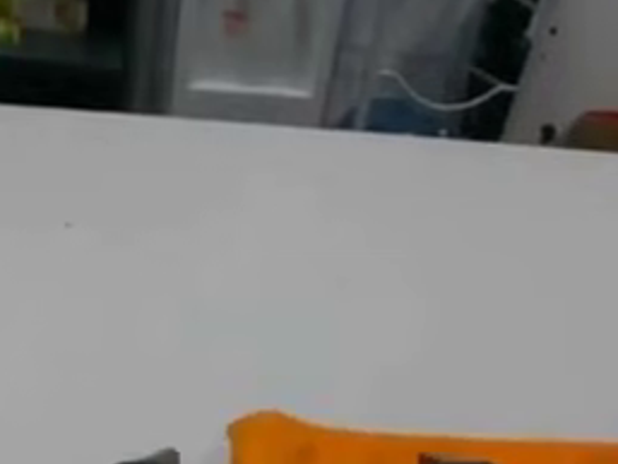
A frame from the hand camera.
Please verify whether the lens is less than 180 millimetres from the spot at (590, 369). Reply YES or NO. NO
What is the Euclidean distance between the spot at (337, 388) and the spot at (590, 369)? about 106 millimetres
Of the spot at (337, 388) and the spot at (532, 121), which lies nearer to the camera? the spot at (337, 388)
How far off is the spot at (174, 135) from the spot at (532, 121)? about 1783 millimetres
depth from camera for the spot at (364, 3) about 1802 millimetres
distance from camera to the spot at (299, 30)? about 1447 millimetres
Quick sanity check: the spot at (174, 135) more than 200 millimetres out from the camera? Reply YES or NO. YES
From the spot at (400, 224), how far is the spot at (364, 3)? about 1508 millimetres
